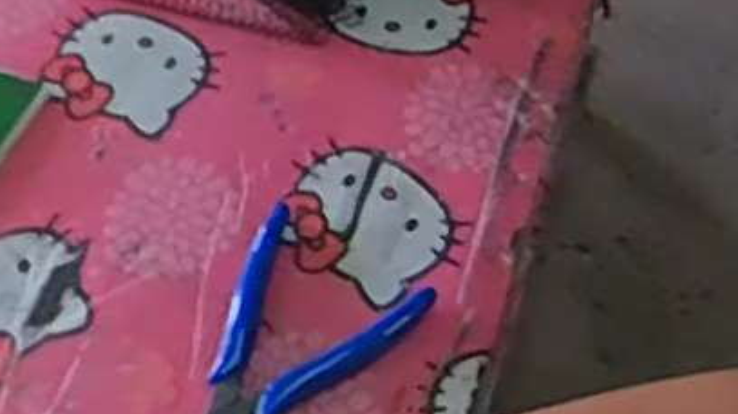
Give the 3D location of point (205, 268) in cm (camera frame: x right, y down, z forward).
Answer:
(-7.5, 2.8, 54.5)

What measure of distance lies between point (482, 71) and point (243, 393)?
215 mm

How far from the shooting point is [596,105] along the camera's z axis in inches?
62.73

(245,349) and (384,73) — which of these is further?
(384,73)

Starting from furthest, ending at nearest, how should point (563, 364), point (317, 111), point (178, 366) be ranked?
point (563, 364), point (317, 111), point (178, 366)

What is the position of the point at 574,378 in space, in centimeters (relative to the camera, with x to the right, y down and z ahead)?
(24.5, 20.5, 142.9)

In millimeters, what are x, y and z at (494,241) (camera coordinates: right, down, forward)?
(58, 16, 554)

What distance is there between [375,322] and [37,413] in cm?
15.0

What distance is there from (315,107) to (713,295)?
3.394ft

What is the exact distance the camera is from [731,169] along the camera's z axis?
1.597 meters

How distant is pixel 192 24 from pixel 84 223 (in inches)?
5.19

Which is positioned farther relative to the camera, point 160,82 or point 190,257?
point 160,82

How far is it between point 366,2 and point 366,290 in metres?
0.174

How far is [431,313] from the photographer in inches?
21.03

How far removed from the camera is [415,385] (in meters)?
0.517

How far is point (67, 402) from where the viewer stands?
50.7 centimetres

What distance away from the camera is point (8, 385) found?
20.12 inches

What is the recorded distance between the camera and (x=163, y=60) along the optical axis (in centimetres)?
61.2

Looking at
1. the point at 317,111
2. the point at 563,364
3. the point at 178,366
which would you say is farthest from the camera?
the point at 563,364

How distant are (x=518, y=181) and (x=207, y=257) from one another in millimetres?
154

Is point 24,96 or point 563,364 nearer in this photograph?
point 24,96

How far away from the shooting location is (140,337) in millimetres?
524

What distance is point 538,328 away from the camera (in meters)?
1.452
